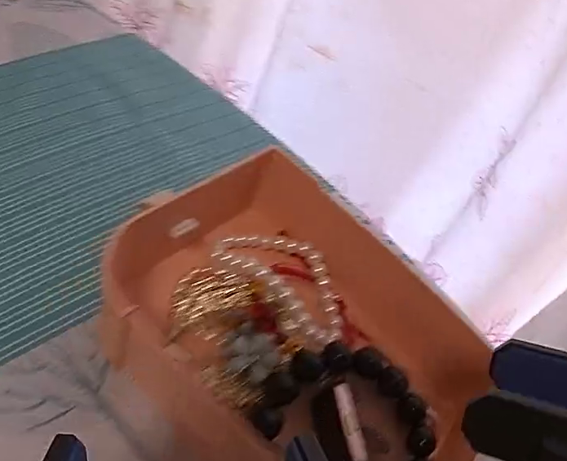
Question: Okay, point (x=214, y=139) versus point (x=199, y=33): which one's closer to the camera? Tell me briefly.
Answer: Looks like point (x=214, y=139).

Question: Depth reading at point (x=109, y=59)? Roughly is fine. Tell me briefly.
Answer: Roughly 0.37 meters from the viewpoint.

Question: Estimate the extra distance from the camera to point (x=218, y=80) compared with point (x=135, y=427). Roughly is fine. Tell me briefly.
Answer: Around 0.41 meters deeper.

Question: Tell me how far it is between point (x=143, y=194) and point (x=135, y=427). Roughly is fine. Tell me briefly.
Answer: ~0.14 meters

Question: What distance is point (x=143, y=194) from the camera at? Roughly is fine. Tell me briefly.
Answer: Maybe 0.28 meters.

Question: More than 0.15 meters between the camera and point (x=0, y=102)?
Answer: Yep

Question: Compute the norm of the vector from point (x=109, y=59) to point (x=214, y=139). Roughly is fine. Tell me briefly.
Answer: About 0.12 meters, straight-line.

